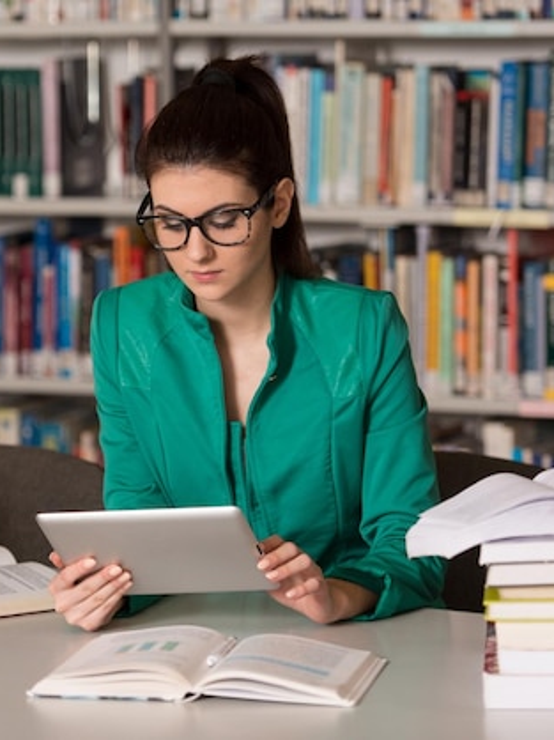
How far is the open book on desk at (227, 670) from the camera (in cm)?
273.0
